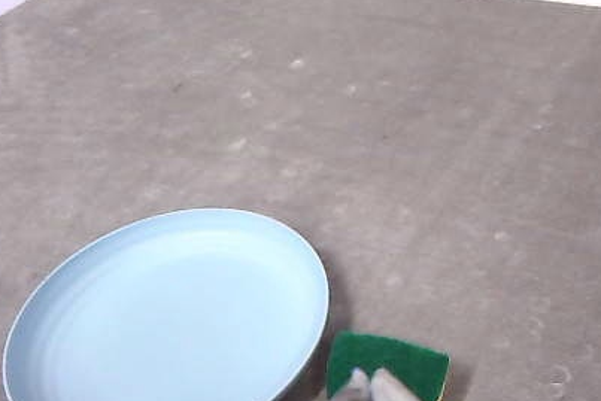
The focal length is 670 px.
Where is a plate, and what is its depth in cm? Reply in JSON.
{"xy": [167, 333], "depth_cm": 43.1}
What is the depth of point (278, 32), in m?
0.730
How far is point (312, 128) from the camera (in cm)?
59.1
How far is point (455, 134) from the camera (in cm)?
56.5
